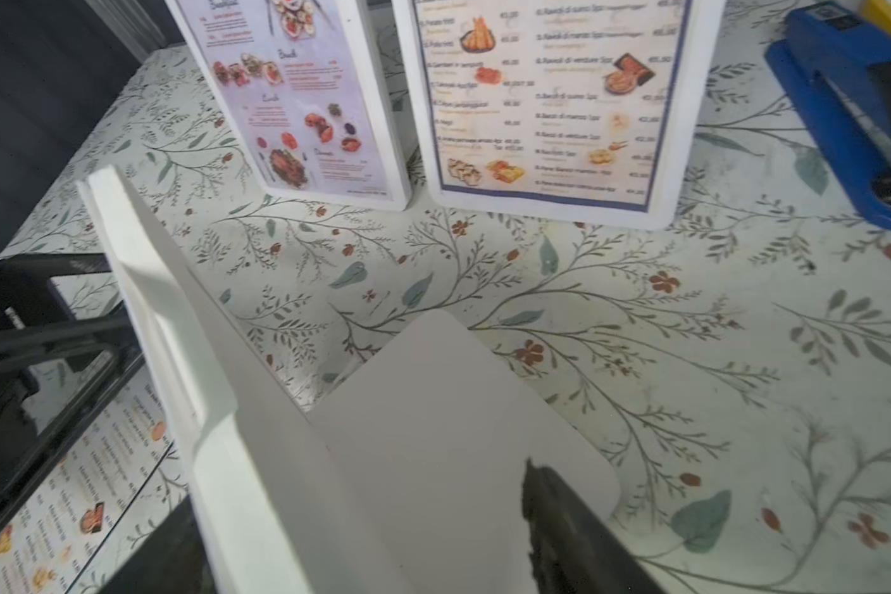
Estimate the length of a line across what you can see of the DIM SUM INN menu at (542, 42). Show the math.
Real size ≈ 13.9 cm
Opposite edges: (421, 42), (681, 42)
Size in the image = 681 - 421 = 260 px
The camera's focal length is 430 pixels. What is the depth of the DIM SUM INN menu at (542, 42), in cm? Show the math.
Depth = focal length * real size / size in the image = 430 * 13.9 / 260 = 23.0 cm
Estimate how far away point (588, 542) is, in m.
0.070
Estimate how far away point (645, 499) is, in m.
0.215
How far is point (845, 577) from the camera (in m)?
0.180
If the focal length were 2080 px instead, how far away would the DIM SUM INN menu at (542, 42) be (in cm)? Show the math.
Depth = focal length * real size / size in the image = 2080 * 13.9 / 260 = 111.2 cm
